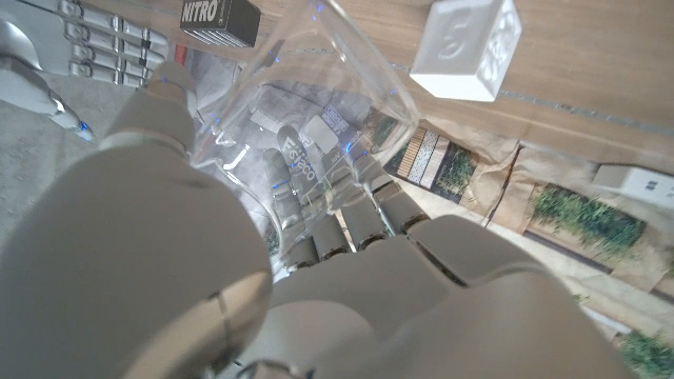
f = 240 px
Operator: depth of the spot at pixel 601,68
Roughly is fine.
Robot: Estimated at 20 cm.
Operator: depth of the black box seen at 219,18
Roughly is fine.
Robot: Estimated at 28 cm.
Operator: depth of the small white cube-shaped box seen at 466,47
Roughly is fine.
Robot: Estimated at 17 cm.
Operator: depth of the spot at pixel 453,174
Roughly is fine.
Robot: Estimated at 57 cm.
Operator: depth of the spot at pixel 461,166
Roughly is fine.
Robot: Estimated at 57 cm.
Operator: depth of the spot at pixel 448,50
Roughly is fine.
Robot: Estimated at 18 cm.
